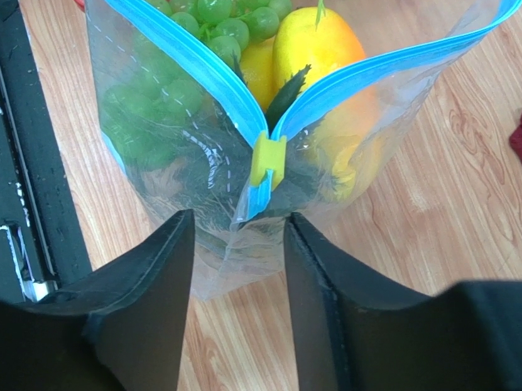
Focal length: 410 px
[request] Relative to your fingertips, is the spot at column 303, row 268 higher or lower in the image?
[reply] lower
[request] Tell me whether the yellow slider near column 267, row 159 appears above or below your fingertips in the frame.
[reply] above
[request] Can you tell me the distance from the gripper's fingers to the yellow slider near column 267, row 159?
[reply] 3.9 cm
